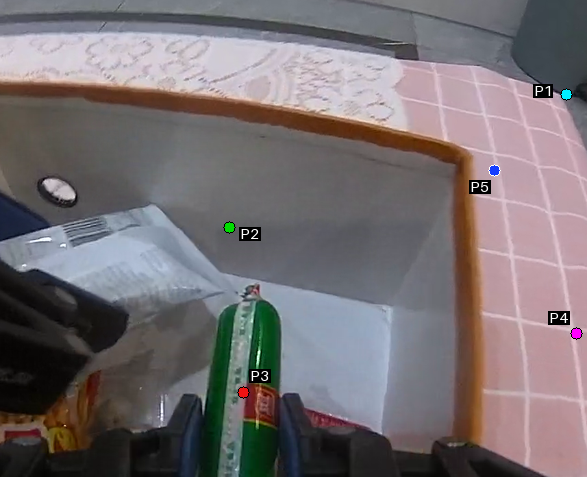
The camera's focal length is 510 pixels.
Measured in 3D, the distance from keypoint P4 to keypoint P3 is 8.3 in.
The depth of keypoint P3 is 5.3 in.
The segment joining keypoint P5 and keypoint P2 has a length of 7.6 in.
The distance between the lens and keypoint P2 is 9.2 in.
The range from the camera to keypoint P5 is 12.8 in.
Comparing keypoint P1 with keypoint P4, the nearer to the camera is keypoint P4.
